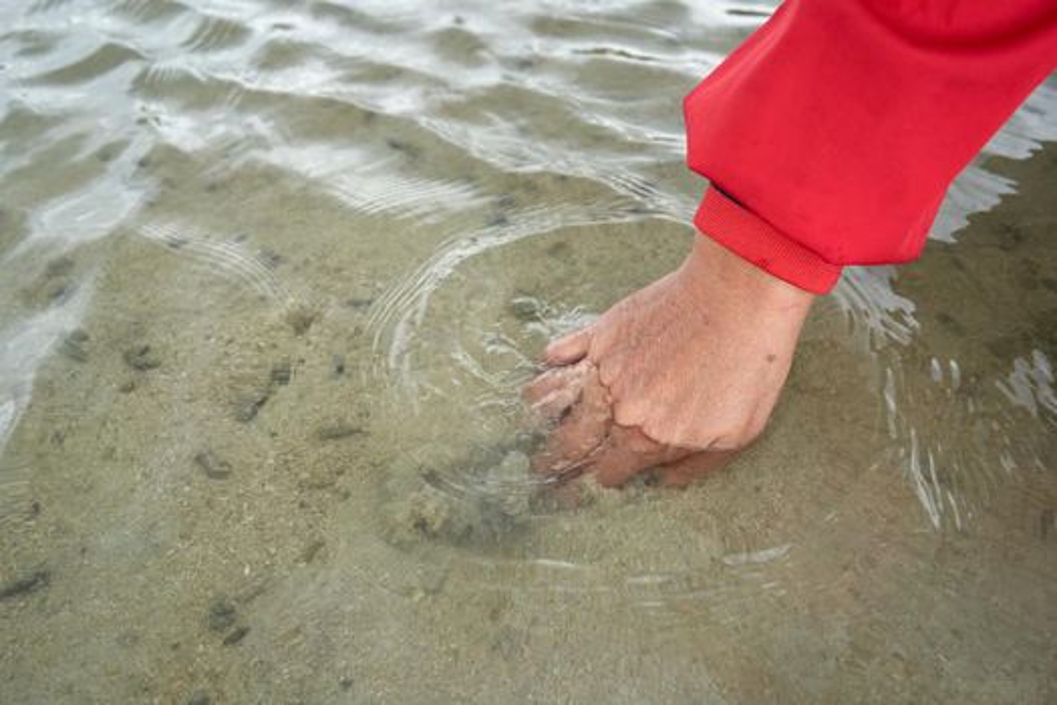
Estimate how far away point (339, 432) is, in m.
0.56
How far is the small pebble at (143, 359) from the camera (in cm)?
59.9
